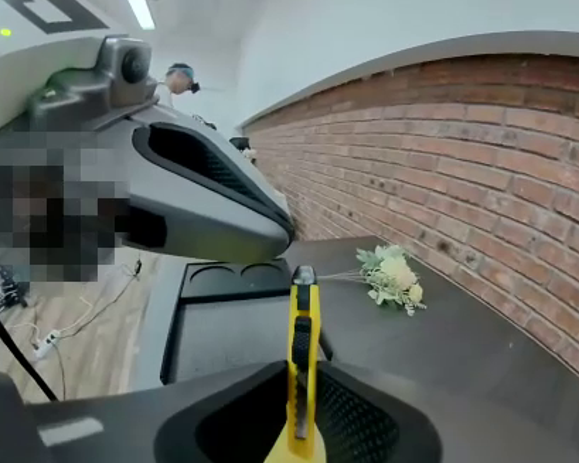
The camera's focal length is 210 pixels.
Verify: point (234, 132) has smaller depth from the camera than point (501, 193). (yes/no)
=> no
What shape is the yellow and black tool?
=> It's long, straight and narrow.
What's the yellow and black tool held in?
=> the gripper's jaws
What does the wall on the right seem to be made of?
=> The lower part looks like brick, with a smooth white painted surface above.
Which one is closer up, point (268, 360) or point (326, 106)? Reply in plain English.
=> It's point (268, 360).
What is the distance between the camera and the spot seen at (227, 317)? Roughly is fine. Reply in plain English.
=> That's 12 inches.
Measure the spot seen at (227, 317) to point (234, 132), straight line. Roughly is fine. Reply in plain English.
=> Close to 160 inches.
